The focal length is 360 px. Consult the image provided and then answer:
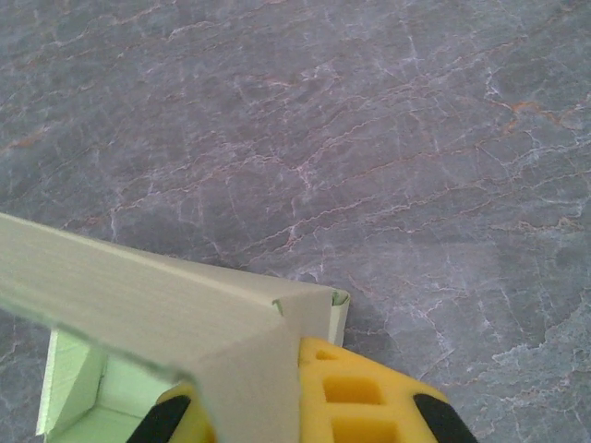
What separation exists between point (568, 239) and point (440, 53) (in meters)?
0.155

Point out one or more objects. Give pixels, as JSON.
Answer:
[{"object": "open pocket", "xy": [88, 393]}]

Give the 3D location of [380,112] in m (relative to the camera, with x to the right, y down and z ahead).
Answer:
(0.059, -0.076, 0.258)

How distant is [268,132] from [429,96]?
0.391 ft

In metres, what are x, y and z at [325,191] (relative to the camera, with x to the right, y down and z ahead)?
(0.018, -0.018, 0.247)

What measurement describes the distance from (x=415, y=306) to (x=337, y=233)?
0.214ft

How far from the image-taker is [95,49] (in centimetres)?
32.8

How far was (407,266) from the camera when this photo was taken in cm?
22.3

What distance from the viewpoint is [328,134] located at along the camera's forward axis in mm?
260

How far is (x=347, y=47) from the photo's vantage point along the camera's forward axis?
28.1cm

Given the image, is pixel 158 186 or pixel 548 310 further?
pixel 158 186

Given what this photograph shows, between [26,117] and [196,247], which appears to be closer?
[196,247]

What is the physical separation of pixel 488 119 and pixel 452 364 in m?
0.160

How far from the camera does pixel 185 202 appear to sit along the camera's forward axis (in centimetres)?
26.3

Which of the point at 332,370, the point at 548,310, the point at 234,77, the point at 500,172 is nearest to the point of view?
the point at 332,370

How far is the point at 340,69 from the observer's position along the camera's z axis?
27.5cm

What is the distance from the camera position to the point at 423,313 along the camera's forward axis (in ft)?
0.699

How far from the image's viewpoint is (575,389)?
0.620 feet
